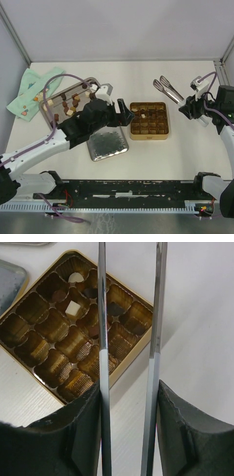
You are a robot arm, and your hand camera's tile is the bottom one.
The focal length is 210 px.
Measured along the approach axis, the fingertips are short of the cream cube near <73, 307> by 17.6 cm.
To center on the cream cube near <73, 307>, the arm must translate left.
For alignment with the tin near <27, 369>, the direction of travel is left.
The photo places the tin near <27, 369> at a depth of 28.4 cm.
